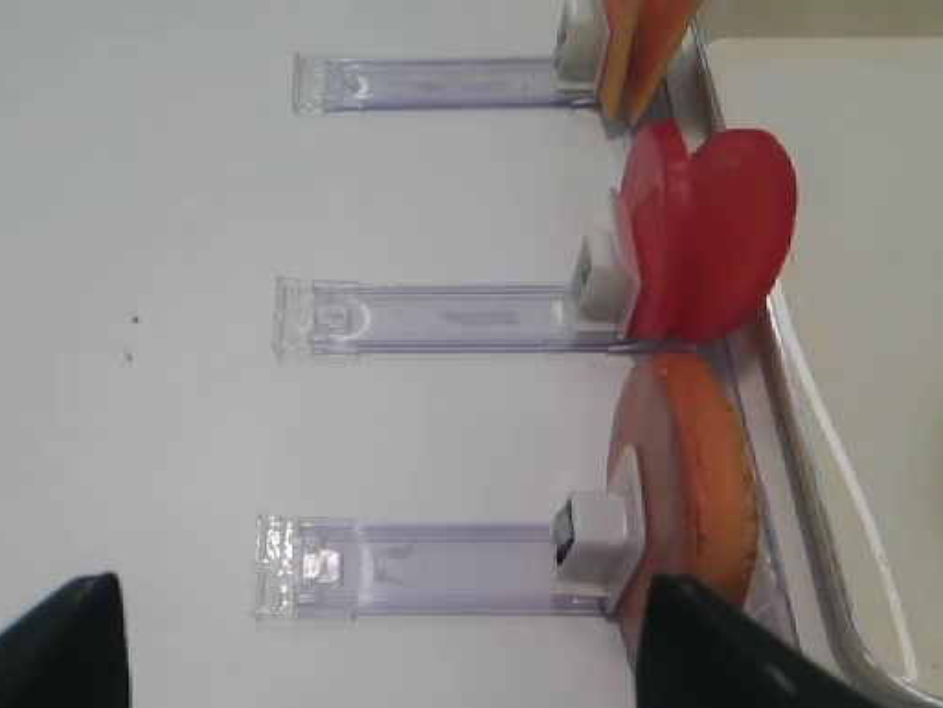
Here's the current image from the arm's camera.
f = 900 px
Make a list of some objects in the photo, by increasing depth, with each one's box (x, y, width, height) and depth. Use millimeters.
- orange round disc: [608, 353, 151, 296]; 244 mm
- clear plastic rail: [252, 515, 355, 107]; 330 mm
- clear plastic rail: [272, 278, 384, 79]; 389 mm
- clear plastic rail: [292, 53, 305, 63]; 468 mm

